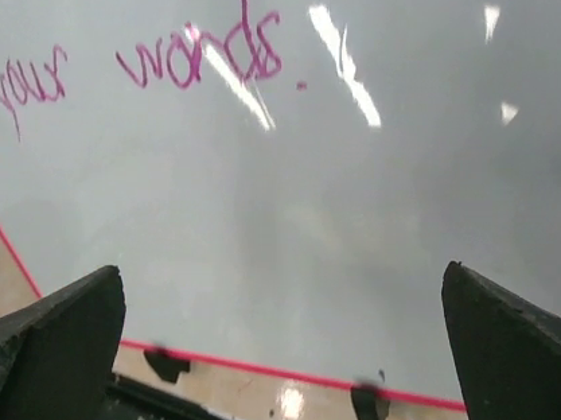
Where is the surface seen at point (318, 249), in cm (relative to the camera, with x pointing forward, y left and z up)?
(24.1, -1.7, -1.8)

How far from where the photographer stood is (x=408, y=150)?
19.4cm

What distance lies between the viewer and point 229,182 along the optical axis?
0.798 feet

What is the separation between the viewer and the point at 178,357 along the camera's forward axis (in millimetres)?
350

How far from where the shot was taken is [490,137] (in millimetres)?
177

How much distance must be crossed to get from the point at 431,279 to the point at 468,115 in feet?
0.25

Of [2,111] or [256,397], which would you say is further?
[256,397]

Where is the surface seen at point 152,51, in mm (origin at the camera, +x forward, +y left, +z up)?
(225, 54, 67)

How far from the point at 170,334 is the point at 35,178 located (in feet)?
0.40

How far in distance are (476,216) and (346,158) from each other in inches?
2.13

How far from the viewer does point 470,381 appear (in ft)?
0.42

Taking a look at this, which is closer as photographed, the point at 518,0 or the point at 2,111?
the point at 518,0

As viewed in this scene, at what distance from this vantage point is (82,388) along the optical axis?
0.12m

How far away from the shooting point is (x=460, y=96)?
0.573ft

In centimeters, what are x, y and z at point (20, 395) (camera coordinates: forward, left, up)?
(9.3, 4.5, -3.2)

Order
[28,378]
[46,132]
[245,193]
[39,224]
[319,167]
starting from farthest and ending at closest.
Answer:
1. [39,224]
2. [46,132]
3. [245,193]
4. [319,167]
5. [28,378]

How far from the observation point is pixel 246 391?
0.35 metres

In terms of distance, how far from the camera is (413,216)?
8.19 inches

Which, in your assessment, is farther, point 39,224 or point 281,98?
point 39,224

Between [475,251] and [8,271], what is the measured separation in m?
0.45

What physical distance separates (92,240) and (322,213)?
157 millimetres

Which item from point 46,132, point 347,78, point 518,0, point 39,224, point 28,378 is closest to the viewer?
point 28,378
